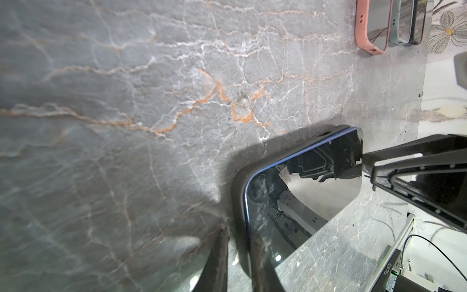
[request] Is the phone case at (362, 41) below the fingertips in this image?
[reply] no
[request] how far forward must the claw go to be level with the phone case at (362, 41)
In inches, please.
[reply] 5.4 inches
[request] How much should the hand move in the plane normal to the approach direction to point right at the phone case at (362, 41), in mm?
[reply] 134 millimetres to the right, 102 millimetres up
